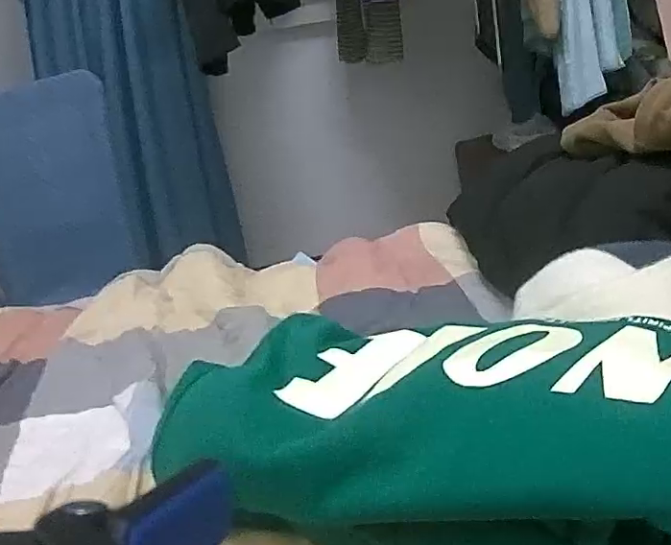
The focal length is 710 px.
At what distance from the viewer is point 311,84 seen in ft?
8.323

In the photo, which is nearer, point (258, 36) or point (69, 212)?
point (69, 212)

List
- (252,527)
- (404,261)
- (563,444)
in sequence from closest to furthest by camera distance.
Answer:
(563,444) → (252,527) → (404,261)

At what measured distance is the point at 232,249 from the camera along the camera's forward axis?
8.549ft

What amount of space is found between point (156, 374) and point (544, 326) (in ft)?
1.594

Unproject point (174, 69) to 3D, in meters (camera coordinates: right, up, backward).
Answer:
(-0.575, 0.699, -2.372)

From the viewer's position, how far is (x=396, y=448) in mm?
383

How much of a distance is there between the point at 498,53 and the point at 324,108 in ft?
3.178

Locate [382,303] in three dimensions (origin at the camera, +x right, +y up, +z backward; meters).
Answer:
(0.056, -0.037, -0.853)

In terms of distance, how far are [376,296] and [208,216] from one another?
176.5 centimetres

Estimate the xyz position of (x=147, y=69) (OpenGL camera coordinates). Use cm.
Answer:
(-66.4, 69.3, -233.6)

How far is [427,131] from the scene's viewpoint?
2.638m

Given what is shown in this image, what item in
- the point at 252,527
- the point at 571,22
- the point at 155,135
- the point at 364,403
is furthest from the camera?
the point at 155,135

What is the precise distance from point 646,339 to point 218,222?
226.2cm

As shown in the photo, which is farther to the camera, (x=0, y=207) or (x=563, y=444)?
(x=0, y=207)

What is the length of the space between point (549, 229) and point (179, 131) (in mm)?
1941

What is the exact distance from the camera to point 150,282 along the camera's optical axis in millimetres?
1067

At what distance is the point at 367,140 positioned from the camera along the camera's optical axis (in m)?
2.634

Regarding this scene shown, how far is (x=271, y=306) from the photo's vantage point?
90.6 cm

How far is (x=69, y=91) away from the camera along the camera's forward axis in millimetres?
1617

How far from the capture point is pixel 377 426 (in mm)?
393

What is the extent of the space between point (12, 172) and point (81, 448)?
45.63 inches

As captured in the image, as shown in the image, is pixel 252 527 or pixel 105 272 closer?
pixel 252 527
